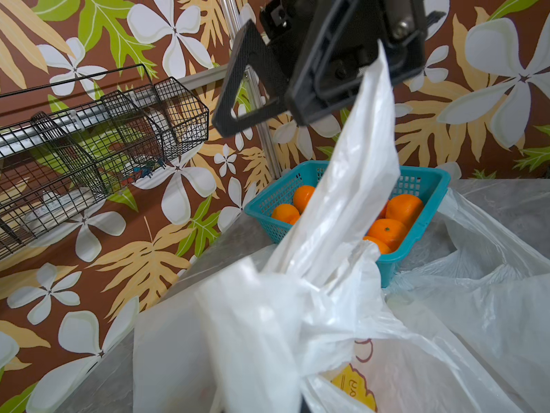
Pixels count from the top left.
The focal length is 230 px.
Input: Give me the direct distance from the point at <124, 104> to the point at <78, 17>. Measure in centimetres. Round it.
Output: 15cm
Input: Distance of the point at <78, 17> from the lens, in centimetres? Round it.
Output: 40cm
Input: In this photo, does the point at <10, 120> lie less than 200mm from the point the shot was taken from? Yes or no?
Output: no
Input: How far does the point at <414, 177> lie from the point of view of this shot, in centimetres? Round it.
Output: 48cm
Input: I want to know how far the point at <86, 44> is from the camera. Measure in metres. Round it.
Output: 0.41m
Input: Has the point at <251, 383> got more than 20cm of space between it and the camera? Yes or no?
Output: no
